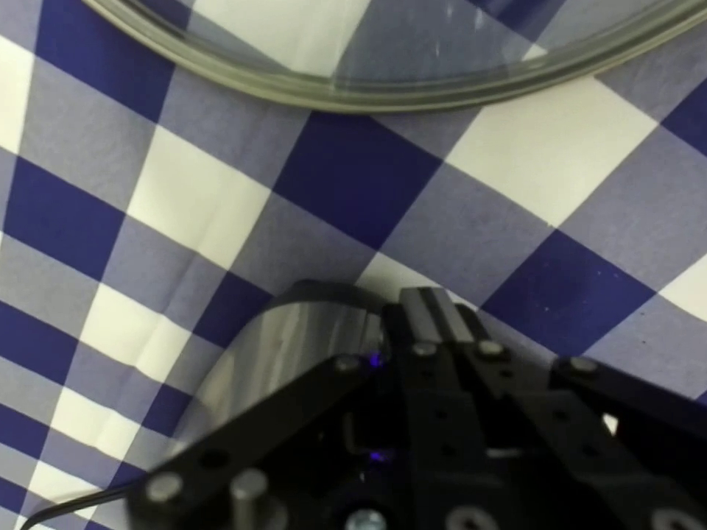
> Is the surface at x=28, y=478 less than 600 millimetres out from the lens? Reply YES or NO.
YES.
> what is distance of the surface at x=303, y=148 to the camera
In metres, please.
~0.18 metres.
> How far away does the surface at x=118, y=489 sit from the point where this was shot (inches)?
~12 inches.
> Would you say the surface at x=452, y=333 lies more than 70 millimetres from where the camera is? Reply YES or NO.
YES.
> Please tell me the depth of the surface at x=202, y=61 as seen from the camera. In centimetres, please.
~16 centimetres.
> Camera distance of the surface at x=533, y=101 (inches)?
~6 inches.
